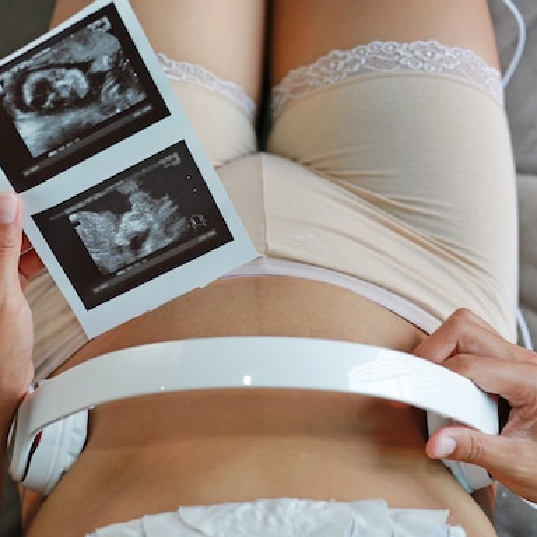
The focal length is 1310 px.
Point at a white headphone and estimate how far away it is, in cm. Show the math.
Location: (235, 367)
Edge pixels: (21, 404), (483, 392)
Apparent size = sqrt((483 - 21)^2 + (404 - 392)^2) = 462 px
Actual size: about 19.8 cm
Depth = focal length * actual size / apparent size = 1310 * 19.8 / 462 = 56.1 cm
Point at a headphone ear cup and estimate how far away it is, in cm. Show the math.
Location: (55, 452)
Edge pixels: (31, 490), (84, 410)
Apparent size = sqrt((84 - 31)^2 + (490 - 410)^2) = 96 px
Actual size: about 4.6 cm
Depth = focal length * actual size / apparent size = 1310 * 4.6 / 96 = 62.8 cm
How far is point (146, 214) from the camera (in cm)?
61.8
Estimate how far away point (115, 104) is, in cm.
60.1
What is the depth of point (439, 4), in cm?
75.2
